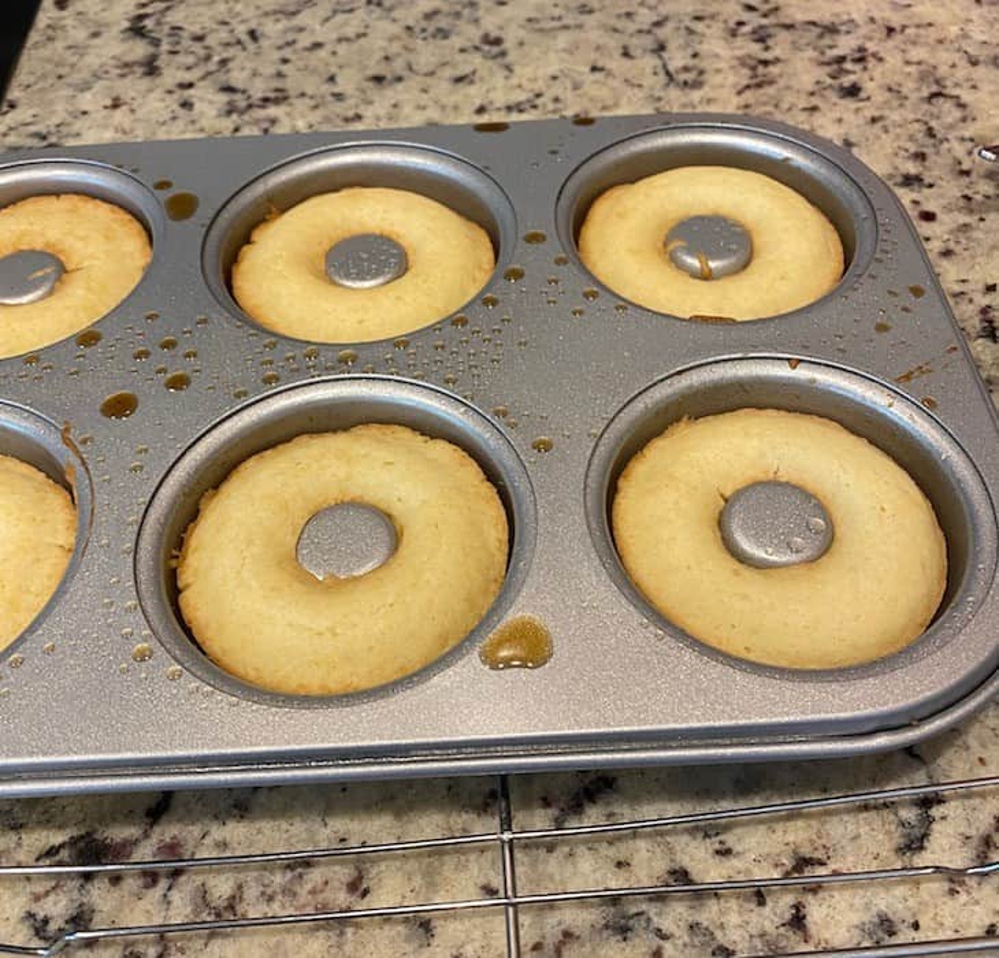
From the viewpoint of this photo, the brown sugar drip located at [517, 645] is 27.3 centimeters away.
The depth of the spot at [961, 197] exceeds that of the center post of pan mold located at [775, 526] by 8.0 centimeters.
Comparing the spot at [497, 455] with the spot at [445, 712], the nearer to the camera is the spot at [445, 712].
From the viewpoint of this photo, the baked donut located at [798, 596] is 28.5 centimeters away.
